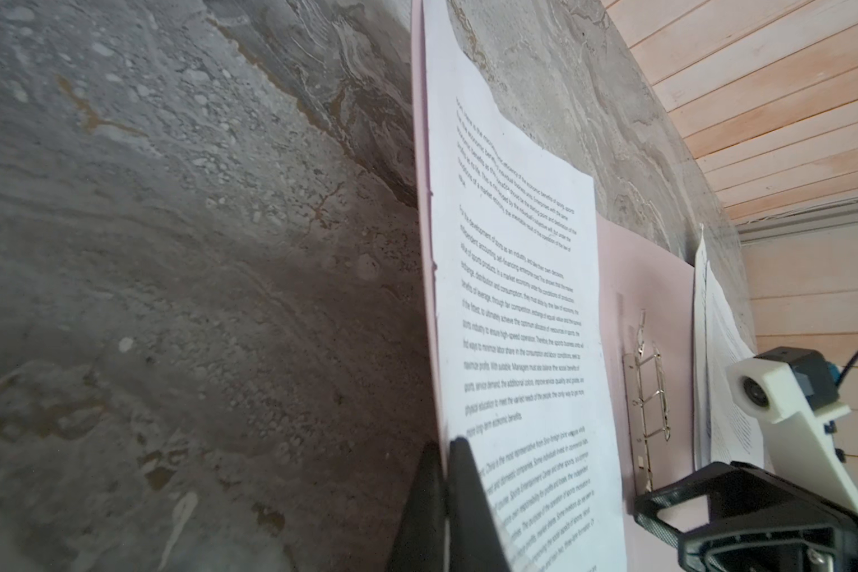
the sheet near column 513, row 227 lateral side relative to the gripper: right
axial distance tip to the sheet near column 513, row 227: 4.5 in
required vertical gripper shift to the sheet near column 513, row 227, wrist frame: 0.4 in up
